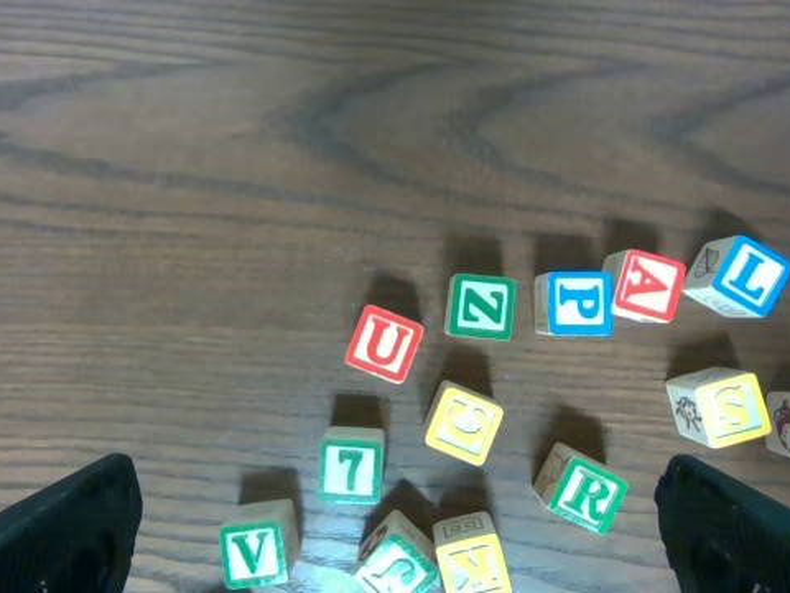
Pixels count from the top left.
Q1. In the real world, how wide is the yellow-faced wooden cube at pixel column 464, row 417, in cm? Round it. Say it as you would aloud.
A1. three centimetres

Q2. What would you say the width of the yellow block at pixel column 731, row 404 is, in cm? Round it. Say it as you would aloud.
A2. three centimetres

Q3. how far is it the yellow-faced wooden cube at pixel column 464, row 417 to the yellow block at pixel column 731, row 404
Report lengths in cm. Round it. Say it as you would aloud.
A3. thirteen centimetres

